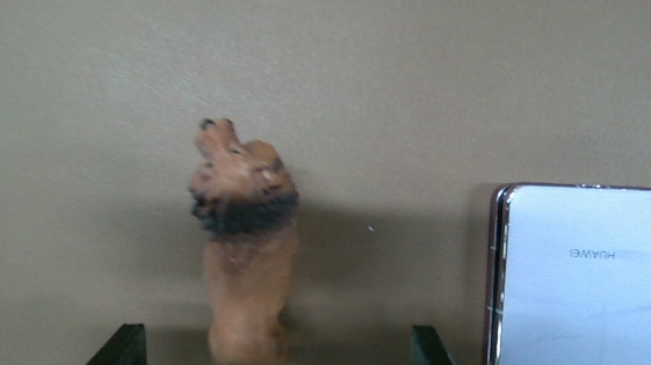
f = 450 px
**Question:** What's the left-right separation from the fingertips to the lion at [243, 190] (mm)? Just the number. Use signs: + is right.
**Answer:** -9

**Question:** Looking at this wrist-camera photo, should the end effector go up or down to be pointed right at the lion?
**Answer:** up

